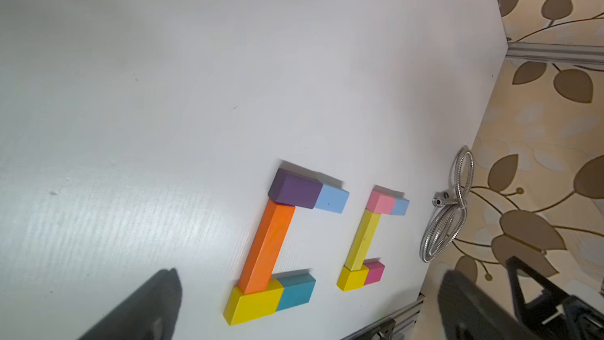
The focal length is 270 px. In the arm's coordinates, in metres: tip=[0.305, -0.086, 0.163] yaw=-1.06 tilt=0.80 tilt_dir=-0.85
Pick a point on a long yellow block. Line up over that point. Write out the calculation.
Long yellow block: pixel (248, 306)
Going straight down, the gripper lands at: (165, 157)
Error right in the picture ≈ 0.049 m
Error up in the picture ≈ -0.164 m
Picture right, in the arm's axes = (cos(yaw), sin(yaw)) = (cos(-1.06), sin(-1.06)) = (0.489, -0.872)
Picture up, in the arm's axes = (-sin(yaw), cos(yaw)) = (0.872, 0.489)
Move = error right × picture right + error up × picture up = 0.049 × (0.489, -0.872) + (-0.164) × (0.872, 0.489) = (-0.119, -0.123) m
Goal = tip + move = (0.305, -0.086) + (-0.119, -0.123) = (0.186, -0.209) m
Length of the move = √((-0.119)² + (-0.123)²) = 0.171 m
Lined up before moving (within 0.02 m)? 0.171 ≥ 0.02, so no
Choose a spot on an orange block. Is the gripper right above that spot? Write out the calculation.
Orange block: pixel (277, 217)
Going straight down, the gripper lands at: (165, 157)
Error right in the picture ≈ 0.087 m
Error up in the picture ≈ -0.083 m
Picture right, in the arm's axes = (cos(yaw), sin(yaw)) = (cos(-1.06), sin(-1.06)) = (0.489, -0.872)
Picture up, in the arm's axes = (-sin(yaw), cos(yaw)) = (0.872, 0.489)
Move = error right × picture right + error up × picture up = 0.087 × (0.489, -0.872) + (-0.083) × (0.872, 0.489) = (-0.030, -0.116) m
Goal = tip + move = (0.305, -0.086) + (-0.030, -0.116) = (0.275, -0.202) m
Length of the move = √((-0.030)² + (-0.116)²) = 0.120 m
Lined up (within 0.02 m)? 0.120 ≥ 0.02, so no
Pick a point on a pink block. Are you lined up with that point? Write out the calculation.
Pink block: pixel (382, 202)
Going straight down, the gripper lands at: (165, 157)
Error right in the picture ≈ 0.283 m
Error up in the picture ≈ -0.150 m
Picture right, in the arm's axes = (cos(yaw), sin(yaw)) = (cos(-1.06), sin(-1.06)) = (0.489, -0.872)
Picture up, in the arm's axes = (-sin(yaw), cos(yaw)) = (0.872, 0.489)
Move = error right × picture right + error up × picture up = 0.283 × (0.489, -0.872) + (-0.150) × (0.872, 0.489) = (0.008, -0.320) m
Goal = tip + move = (0.305, -0.086) + (0.008, -0.320) = (0.313, -0.406) m
Length of the move = √(0.008² + (-0.320)²) = 0.320 m
Lined up (within 0.02 m)? 0.320 ≥ 0.02, so no
